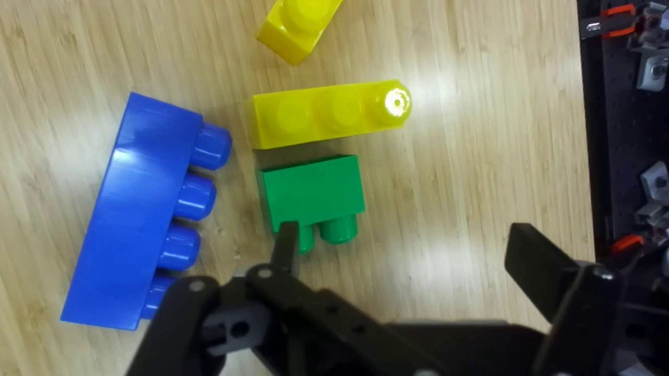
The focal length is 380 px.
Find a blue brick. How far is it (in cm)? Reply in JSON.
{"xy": [136, 209], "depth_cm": 20.8}
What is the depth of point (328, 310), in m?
0.091
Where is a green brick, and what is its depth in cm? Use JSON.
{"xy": [313, 190], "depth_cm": 23.5}
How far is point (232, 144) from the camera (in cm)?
25.0
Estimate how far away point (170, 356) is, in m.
0.082
